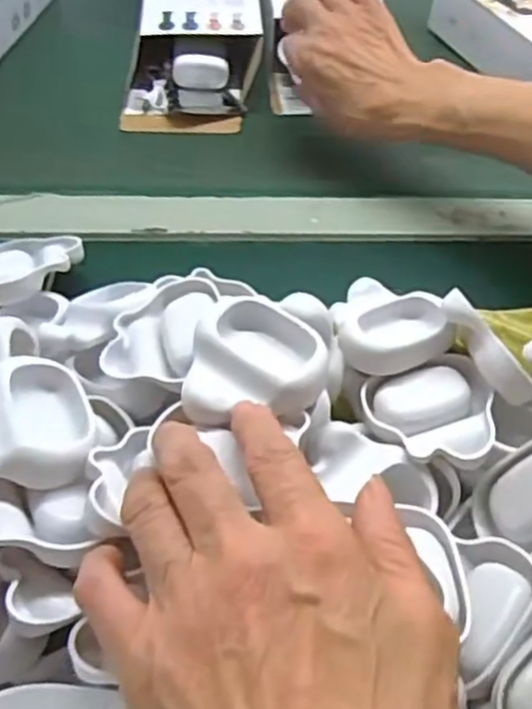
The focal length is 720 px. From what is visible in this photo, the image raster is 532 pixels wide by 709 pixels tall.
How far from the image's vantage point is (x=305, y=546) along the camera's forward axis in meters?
0.219

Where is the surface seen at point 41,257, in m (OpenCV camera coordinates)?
(-0.136, -0.061, 0.442)

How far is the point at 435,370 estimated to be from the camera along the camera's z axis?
0.360 metres

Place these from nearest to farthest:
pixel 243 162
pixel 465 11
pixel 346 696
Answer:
pixel 346 696, pixel 243 162, pixel 465 11

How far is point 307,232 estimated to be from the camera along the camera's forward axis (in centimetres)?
47.7

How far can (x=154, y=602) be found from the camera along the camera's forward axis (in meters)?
0.226

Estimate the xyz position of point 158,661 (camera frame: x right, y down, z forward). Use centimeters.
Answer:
(-3.0, 8.5, 21.4)

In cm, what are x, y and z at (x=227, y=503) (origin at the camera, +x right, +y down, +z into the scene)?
(-1.2, 4.7, 24.0)

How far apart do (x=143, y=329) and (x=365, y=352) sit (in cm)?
11.0

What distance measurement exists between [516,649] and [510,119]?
0.289m

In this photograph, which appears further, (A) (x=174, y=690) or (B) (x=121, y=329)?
(B) (x=121, y=329)

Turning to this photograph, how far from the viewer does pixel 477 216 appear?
0.489 m

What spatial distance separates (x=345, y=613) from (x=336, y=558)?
1.5 centimetres

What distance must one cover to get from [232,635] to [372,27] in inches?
15.91

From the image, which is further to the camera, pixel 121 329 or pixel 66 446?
pixel 121 329

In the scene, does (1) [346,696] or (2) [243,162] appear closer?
(1) [346,696]

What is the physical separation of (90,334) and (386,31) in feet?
0.942

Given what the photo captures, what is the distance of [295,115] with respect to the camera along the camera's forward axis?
0.570 m

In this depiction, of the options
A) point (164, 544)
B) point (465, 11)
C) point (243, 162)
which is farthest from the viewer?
point (465, 11)

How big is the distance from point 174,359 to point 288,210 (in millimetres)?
187

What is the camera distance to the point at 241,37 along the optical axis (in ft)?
1.818

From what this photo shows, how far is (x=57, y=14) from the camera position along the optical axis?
68.2 cm

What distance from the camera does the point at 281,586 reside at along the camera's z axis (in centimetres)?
21.3
